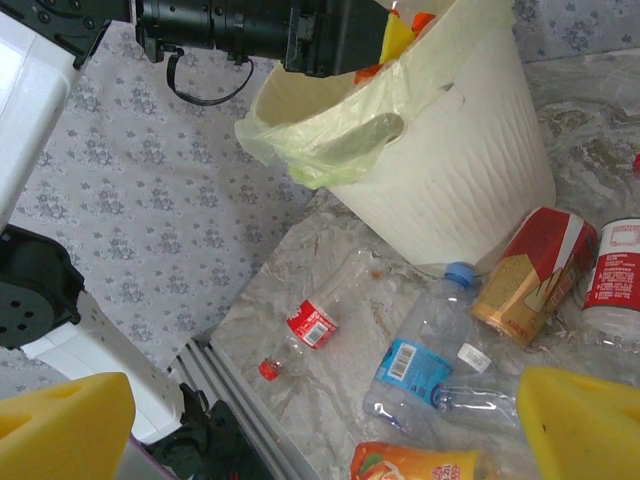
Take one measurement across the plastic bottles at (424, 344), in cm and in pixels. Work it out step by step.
True size ≈ 8.2 cm
Edge pixels: (399, 329), (470, 371)
Size in the image = √((470 - 399)² + (371 - 329)²) = 82 px
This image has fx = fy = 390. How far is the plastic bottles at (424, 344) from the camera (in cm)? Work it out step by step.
Distance from the camera = focal length · true size / size in the image = 390 · 8.2 / 82 = 39.0 cm
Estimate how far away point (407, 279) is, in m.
0.551
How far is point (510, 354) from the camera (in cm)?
40.7
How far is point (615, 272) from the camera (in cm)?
33.2
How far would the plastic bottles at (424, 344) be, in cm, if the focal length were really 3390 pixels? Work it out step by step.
Distance from the camera = focal length · true size / size in the image = 3390 · 8.2 / 82 = 339.0 cm
